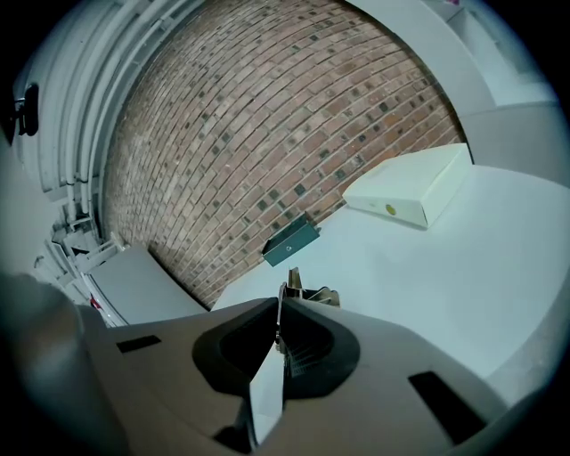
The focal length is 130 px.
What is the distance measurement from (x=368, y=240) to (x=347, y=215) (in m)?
0.183

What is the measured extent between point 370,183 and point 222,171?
615mm

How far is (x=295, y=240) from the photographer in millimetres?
504

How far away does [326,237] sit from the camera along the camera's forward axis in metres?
0.445

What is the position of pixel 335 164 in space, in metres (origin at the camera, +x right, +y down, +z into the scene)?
(0.221, -0.275, 0.513)

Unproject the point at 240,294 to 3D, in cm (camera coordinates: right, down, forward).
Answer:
(-19.4, 30.1, 58.0)

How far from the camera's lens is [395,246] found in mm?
210

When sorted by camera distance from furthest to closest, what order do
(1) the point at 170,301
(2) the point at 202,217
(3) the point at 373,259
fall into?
(1) the point at 170,301 → (2) the point at 202,217 → (3) the point at 373,259

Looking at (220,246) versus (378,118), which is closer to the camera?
(378,118)

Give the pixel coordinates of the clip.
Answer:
(295, 292)

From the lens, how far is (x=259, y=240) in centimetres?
69.8

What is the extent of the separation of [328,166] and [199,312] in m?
1.323

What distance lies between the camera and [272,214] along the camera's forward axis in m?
0.635

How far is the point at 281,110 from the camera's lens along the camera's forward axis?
456mm

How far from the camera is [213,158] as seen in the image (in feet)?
1.861

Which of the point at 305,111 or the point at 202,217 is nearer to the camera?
the point at 305,111

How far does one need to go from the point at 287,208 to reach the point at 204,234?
0.518 metres

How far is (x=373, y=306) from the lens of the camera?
162 mm
